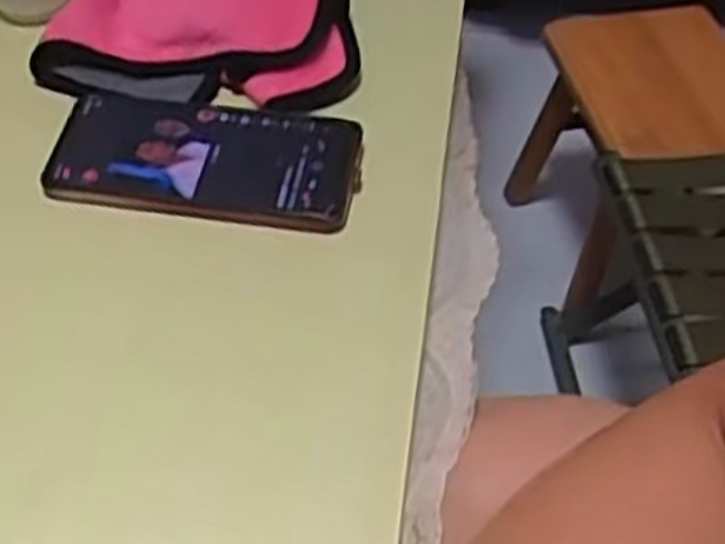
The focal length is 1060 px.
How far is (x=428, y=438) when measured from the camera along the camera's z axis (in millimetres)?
471

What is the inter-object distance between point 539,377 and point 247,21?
845 mm

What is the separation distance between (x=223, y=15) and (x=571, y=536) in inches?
15.69

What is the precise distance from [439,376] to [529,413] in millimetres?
49

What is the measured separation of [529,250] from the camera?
1.312 m

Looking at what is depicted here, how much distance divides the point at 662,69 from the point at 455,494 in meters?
0.927

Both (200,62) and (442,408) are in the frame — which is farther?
(200,62)

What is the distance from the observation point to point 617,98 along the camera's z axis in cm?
123.1

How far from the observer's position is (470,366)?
503mm

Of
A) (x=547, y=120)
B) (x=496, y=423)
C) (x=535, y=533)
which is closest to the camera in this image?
(x=535, y=533)

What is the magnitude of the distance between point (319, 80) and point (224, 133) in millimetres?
68

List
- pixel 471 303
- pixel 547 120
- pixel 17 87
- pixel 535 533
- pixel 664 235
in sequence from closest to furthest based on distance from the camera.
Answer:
pixel 535 533 < pixel 471 303 < pixel 17 87 < pixel 664 235 < pixel 547 120

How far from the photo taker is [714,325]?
835mm

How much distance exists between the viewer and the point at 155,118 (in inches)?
22.74

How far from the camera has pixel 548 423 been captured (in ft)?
1.534

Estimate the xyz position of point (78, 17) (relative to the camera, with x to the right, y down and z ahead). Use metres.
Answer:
(-0.173, -0.155, 0.629)

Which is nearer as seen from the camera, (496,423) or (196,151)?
(496,423)

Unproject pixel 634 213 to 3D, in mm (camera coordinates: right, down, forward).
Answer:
(221, -48, 894)

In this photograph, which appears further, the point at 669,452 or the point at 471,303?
the point at 471,303

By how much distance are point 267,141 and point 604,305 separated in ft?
2.038

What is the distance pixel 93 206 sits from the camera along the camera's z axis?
0.556m

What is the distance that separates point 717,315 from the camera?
0.839m

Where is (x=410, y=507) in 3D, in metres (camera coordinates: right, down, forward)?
(0.019, 0.099, 0.444)
